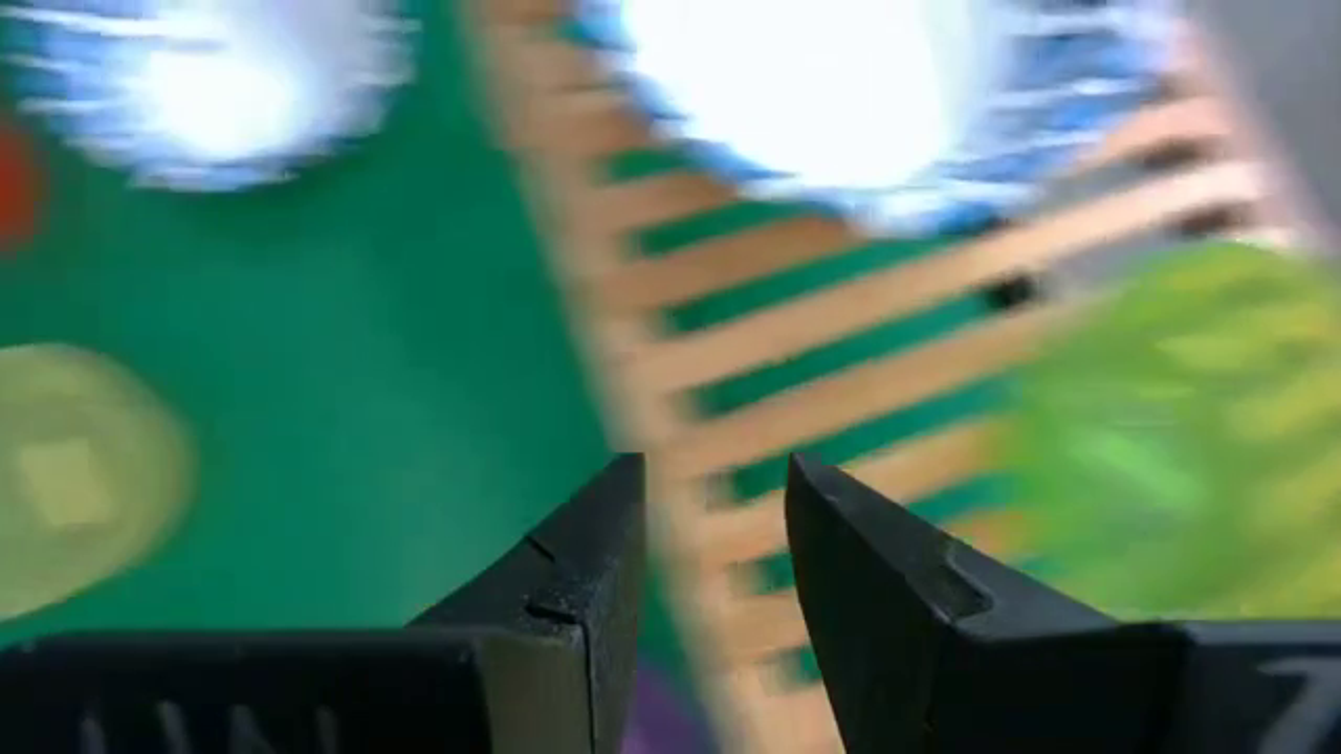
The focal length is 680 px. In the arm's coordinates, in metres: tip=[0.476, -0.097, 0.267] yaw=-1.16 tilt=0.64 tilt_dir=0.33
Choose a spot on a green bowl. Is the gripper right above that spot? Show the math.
Green bowl: pixel (1195, 398)
Spot straight below the gripper: (673, 533)
Gap right in the image ≈ 0.140 m
Gap up in the image ≈ 0.033 m
Image right, in the arm's axes = (cos(yaw), sin(yaw)) = (cos(-1.16), sin(-1.16)) = (0.399, -0.917)
Image up, in the arm's axes = (-sin(yaw), cos(yaw)) = (0.917, 0.399)
Move = gap right × image right + gap up × image up = 0.140 × (0.399, -0.917) + 0.033 × (0.917, 0.399) = (0.086, -0.115) m
Goal = tip + move = (0.476, -0.097) + (0.086, -0.115) = (0.562, -0.212) m
Length of the move = √(0.086² + (-0.115)²) = 0.144 m
Lined up (within 0.02 m)? 0.144 ≥ 0.02, so no
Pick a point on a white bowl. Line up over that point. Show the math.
White bowl: pixel (881, 95)
Spot straight below the gripper: (673, 533)
Gap right in the image ≈ 0.067 m
Gap up in the image ≈ 0.140 m
Image right, in the arm's axes = (cos(yaw), sin(yaw)) = (cos(-1.16), sin(-1.16)) = (0.399, -0.917)
Image up, in the arm's axes = (-sin(yaw), cos(yaw)) = (0.917, 0.399)
Move = gap right × image right + gap up × image up = 0.067 × (0.399, -0.917) + 0.140 × (0.917, 0.399) = (0.155, -0.006) m
Goal = tip + move = (0.476, -0.097) + (0.155, -0.006) = (0.631, -0.103) m
Length of the move = √(0.155² + (-0.006)²) = 0.155 m
Lined up before moving (within 0.02 m)? 0.155 ≥ 0.02, so no
